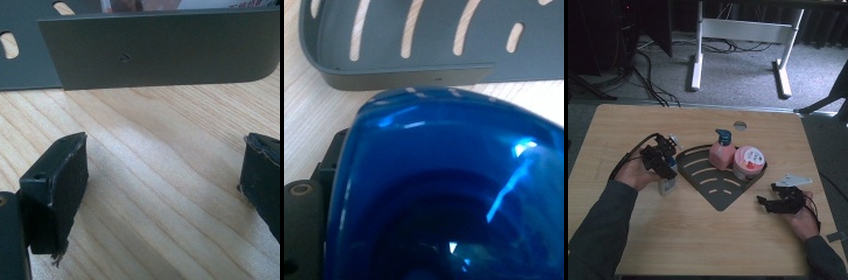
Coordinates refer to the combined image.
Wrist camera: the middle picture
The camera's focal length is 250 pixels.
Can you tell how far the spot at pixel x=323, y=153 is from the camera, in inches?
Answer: 7.3 inches
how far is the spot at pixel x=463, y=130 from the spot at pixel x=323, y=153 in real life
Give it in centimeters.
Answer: 14.7 centimeters
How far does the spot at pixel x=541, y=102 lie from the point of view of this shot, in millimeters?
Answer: 211 millimeters
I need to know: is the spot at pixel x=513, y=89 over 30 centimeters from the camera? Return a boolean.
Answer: false
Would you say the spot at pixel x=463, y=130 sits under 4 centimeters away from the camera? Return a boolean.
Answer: false
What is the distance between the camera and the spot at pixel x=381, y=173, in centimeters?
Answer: 6.6 centimeters
